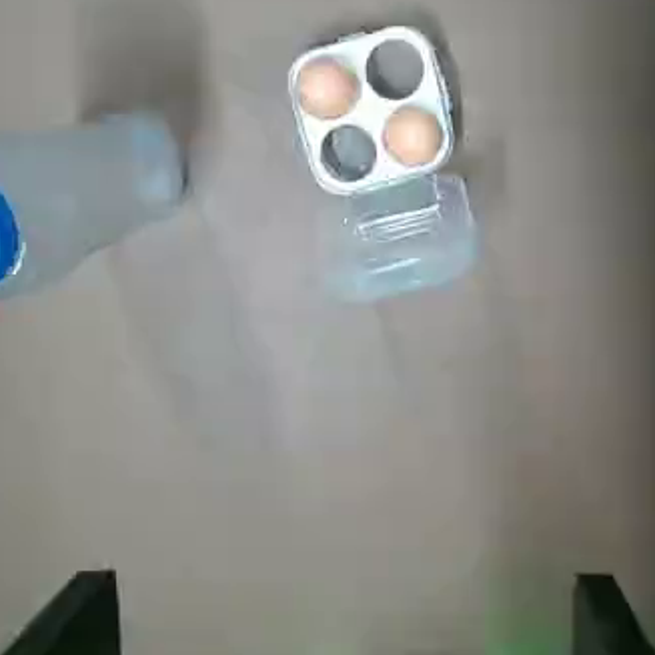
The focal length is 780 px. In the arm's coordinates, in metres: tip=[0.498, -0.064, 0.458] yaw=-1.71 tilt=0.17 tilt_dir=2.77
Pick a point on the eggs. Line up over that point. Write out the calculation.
Eggs: pixel (413, 137)
Going straight down, the gripper lands at: (409, 254)
Gap right in the image ~ 0.001 m
Gap up in the image ~ 0.067 m
Image right, in the arm's axes = (cos(yaw), sin(yaw)) = (cos(-1.71), sin(-1.71)) = (-0.139, -0.990)
Image up, in the arm's axes = (-sin(yaw), cos(yaw)) = (0.990, -0.139)
Move = gap right * image right + gap up * image up = 0.001 * (-0.139, -0.990) + 0.067 * (0.990, -0.139) = (0.066, -0.010) m
New position = tip + move = (0.498, -0.064) + (0.066, -0.010) = (0.564, -0.074) m
Distance to move = sqrt(0.066**2 + (-0.010)**2) = 0.067 m
Already lined up (within 0.02 m)? 0.067 >= 0.02, so no
